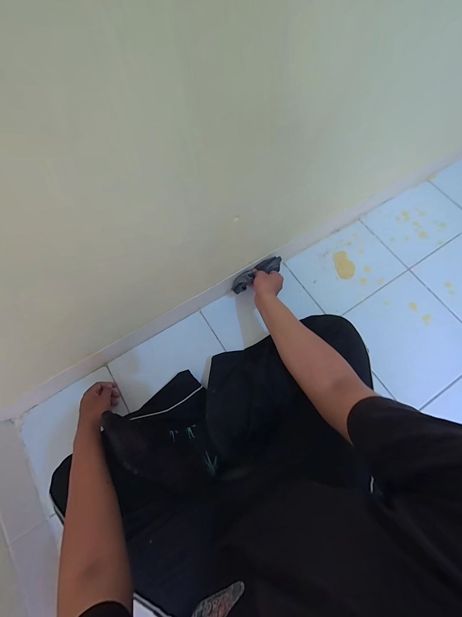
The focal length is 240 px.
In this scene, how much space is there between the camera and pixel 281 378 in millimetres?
499

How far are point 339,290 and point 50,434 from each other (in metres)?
0.886

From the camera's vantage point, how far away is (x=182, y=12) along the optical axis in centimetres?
70.8

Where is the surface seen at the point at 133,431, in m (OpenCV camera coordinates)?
(-0.196, 0.247, 0.490)

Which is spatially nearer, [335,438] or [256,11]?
[335,438]

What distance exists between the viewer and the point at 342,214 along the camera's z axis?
31.37 inches

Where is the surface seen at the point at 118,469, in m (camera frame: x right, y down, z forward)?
(-0.217, 0.310, 0.470)

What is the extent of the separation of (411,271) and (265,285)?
1.611 ft

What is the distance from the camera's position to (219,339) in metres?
0.695

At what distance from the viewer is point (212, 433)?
0.513 m

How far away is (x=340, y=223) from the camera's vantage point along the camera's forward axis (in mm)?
785

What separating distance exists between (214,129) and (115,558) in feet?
3.549

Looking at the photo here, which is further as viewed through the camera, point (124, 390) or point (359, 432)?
point (124, 390)

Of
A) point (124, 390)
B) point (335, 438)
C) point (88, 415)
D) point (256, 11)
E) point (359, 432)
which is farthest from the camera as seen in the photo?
point (256, 11)

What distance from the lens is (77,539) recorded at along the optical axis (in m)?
0.363

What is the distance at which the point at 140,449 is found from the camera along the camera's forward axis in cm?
48.6

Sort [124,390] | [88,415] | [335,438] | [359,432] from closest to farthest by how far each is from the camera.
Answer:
[359,432]
[335,438]
[88,415]
[124,390]

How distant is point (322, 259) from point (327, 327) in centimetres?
29.3

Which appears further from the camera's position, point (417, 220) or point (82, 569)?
point (417, 220)

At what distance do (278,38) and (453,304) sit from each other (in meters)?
0.982

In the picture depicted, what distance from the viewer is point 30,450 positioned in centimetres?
62.0

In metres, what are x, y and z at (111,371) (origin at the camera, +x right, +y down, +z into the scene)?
(-0.329, 0.173, 0.671)

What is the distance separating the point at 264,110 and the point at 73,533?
1149mm
